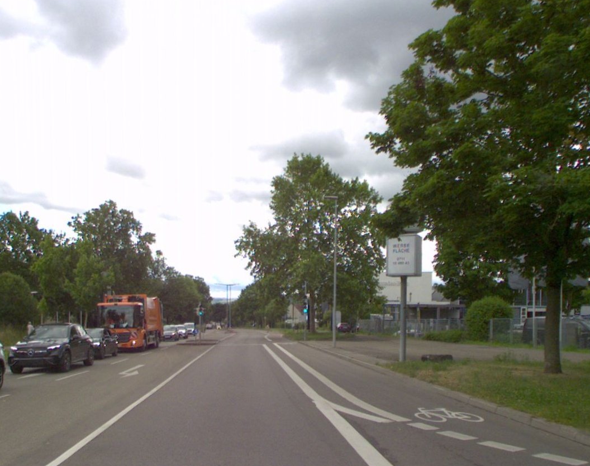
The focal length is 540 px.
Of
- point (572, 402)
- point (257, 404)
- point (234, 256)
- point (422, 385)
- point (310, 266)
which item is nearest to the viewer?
point (572, 402)

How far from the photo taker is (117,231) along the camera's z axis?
68.8 metres

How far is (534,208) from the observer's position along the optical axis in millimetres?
12170

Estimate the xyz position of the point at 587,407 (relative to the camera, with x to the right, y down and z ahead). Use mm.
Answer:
(4102, 2505, 8118)

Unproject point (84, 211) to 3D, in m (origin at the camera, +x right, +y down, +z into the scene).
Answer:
(-25.92, -2.58, 64.21)

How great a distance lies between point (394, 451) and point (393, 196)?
25.4ft

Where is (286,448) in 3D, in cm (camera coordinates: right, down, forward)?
(-12, 251, 614)

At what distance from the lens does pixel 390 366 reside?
15891mm

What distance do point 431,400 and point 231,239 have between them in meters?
41.2

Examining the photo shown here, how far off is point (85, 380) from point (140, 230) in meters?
56.9

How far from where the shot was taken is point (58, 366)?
16.5m

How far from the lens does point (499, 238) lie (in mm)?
11822

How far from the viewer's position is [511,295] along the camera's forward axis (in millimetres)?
40852

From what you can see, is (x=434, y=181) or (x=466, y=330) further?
(x=466, y=330)

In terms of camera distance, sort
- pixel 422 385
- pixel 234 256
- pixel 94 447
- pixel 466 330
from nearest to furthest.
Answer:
pixel 94 447
pixel 422 385
pixel 466 330
pixel 234 256

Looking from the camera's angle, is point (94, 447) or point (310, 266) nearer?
point (94, 447)

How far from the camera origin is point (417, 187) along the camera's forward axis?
39.0 ft

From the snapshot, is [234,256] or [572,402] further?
[234,256]

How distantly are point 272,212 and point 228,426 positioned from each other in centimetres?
4444

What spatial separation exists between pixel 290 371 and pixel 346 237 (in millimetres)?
34002

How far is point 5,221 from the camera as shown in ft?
176

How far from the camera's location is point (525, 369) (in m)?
13.8

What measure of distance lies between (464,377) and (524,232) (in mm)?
3757
